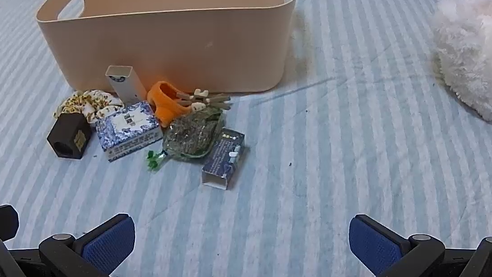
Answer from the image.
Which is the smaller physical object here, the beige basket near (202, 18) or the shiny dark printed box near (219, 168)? shiny dark printed box
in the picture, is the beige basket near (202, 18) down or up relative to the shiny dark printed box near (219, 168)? up
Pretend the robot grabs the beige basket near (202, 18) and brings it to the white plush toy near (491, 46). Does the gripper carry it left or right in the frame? right
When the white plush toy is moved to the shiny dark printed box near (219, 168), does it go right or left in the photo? left
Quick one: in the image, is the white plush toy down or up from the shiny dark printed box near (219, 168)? up
